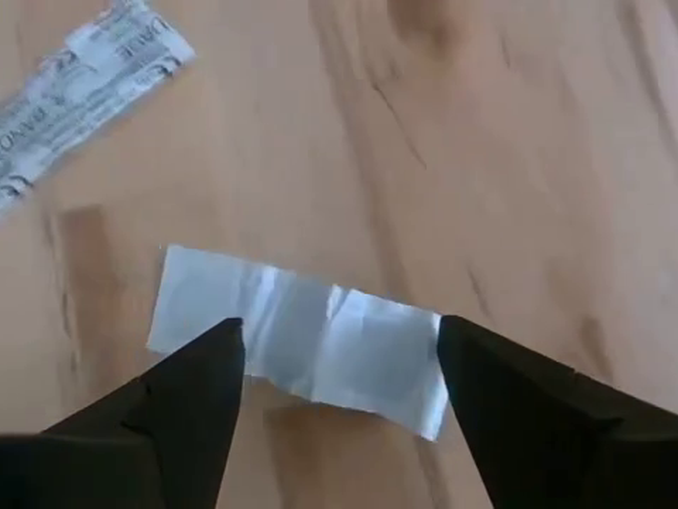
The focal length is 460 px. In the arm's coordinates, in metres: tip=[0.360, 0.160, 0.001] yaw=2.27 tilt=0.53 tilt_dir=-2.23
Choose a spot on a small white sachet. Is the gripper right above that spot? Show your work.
Small white sachet: pixel (297, 340)
Where the gripper would land: (351, 332)
Error right in the image ≈ -0.013 m
Error up in the image ≈ -0.002 m
Image right, in the arm's axes = (cos(yaw), sin(yaw)) = (cos(2.27), sin(2.27)) = (-0.644, 0.765)
Image up, in the arm's axes = (-sin(yaw), cos(yaw)) = (-0.765, -0.644)
Move = error right × image right + error up × image up = -0.013 × (-0.644, 0.765) + (-0.002) × (-0.765, -0.644) = (0.010, -0.009) m
Target = tip + move = (0.360, 0.160) + (0.010, -0.009) = (0.370, 0.151) m
Length of the move = √(0.010² + (-0.009)²) = 0.013 m
Lined up (within 0.02 m)? 0.013 < 0.02, so yes
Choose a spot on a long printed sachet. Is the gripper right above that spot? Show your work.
Long printed sachet: pixel (36, 127)
Where the gripper would land: (351, 332)
Error right in the image ≈ -0.087 m
Error up in the image ≈ 0.055 m
Image right, in the arm's axes = (cos(yaw), sin(yaw)) = (cos(2.27), sin(2.27)) = (-0.644, 0.765)
Image up, in the arm's axes = (-sin(yaw), cos(yaw)) = (-0.765, -0.644)
Move = error right × image right + error up × image up = -0.087 × (-0.644, 0.765) + 0.055 × (-0.765, -0.644) = (0.014, -0.102) m
Target = tip + move = (0.360, 0.160) + (0.014, -0.102) = (0.374, 0.058) m
Length of the move = √(0.014² + (-0.102)²) = 0.103 m
Lined up (within 0.02 m)? 0.103 ≥ 0.02, so no
